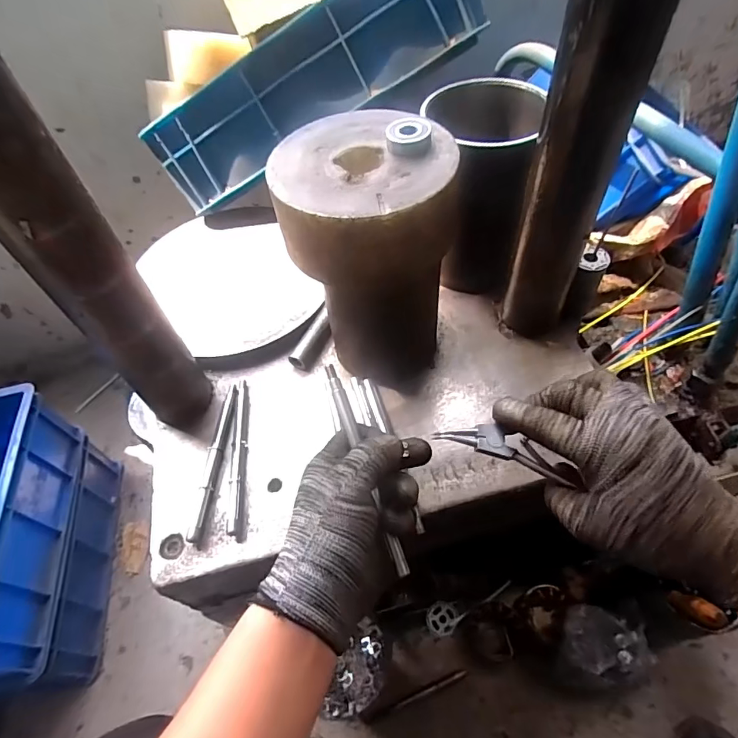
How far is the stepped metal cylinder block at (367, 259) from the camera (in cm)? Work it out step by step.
Endpoints: (376, 108), (376, 383)
Physical size ≈ 25.6 cm
Size in the image = 383 - 108 = 275 px
Focal length ≈ 470 px
Depth = focal length · physical size / size in the image = 470 · 25.6 / 275 = 43.8 cm
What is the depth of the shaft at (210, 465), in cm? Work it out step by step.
Endpoints: (234, 385), (192, 545)
Physical size ≈ 16.0 cm
Size in the image = √((234 - 192)² + (545 - 385)²) = 165 px
Depth = focal length · physical size / size in the image = 470 · 16.0 / 165 = 45.6 cm
